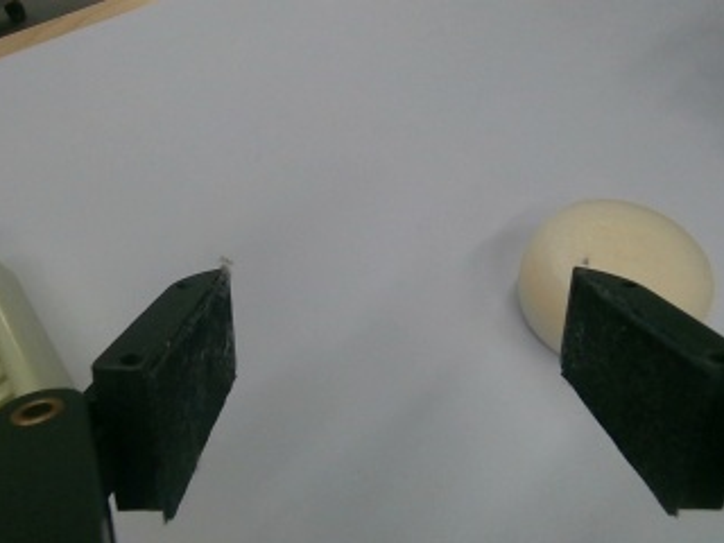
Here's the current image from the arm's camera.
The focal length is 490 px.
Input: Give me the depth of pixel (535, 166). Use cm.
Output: About 25.9 cm.
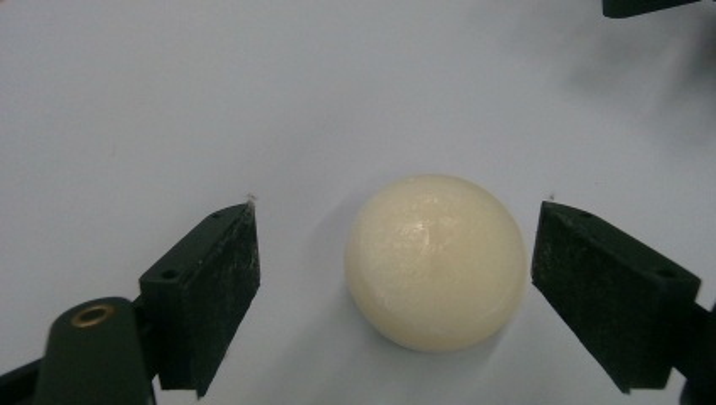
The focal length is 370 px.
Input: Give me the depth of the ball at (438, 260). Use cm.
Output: About 12.7 cm.
